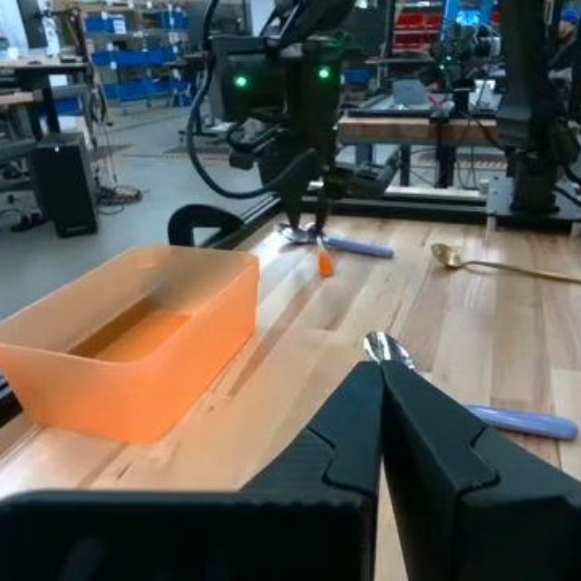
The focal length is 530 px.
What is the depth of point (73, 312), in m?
0.413
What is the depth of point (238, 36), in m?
0.479
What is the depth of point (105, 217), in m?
3.704
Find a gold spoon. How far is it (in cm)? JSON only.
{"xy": [449, 257], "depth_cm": 59.6}
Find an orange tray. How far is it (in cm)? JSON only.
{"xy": [158, 321], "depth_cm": 48.2}
